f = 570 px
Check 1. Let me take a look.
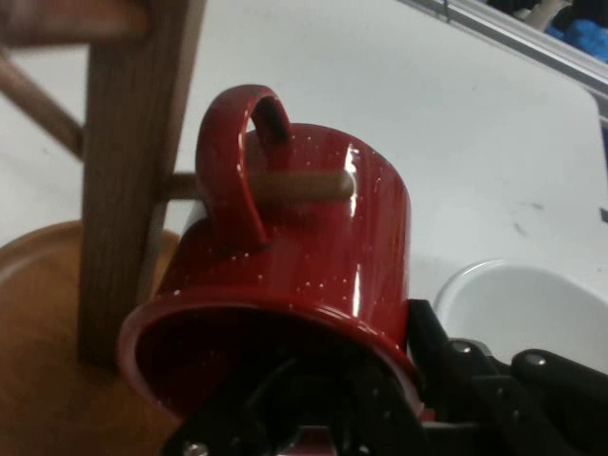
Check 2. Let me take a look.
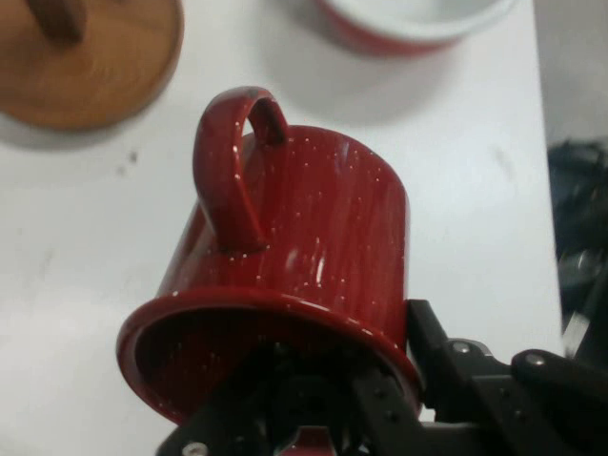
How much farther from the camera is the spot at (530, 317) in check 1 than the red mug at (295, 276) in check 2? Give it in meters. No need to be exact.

0.22 m

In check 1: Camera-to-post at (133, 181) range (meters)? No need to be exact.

0.17 m

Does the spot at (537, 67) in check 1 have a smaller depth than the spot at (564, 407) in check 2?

No

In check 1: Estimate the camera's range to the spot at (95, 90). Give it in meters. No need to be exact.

0.14 m

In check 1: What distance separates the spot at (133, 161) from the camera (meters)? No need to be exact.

0.16 m

